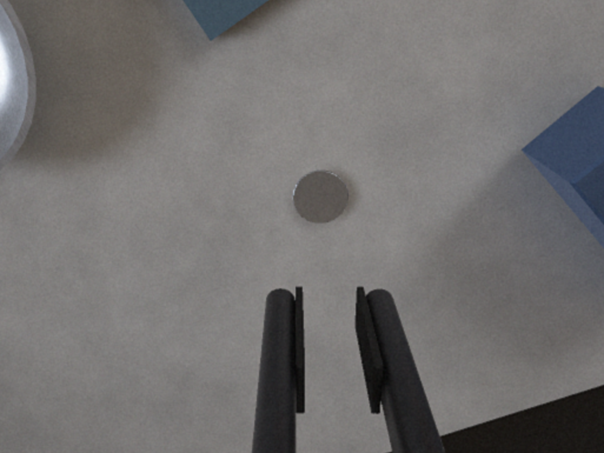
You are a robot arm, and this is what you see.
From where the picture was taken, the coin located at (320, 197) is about 24.9 centimeters away.
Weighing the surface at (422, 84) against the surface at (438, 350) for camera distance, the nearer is the surface at (422, 84).
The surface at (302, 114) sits 23.7 centimeters from the camera.
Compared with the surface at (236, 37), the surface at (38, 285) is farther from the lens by 3.8 centimeters.
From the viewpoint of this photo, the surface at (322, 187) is 24.7 centimeters away.
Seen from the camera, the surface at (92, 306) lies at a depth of 26.8 centimeters.
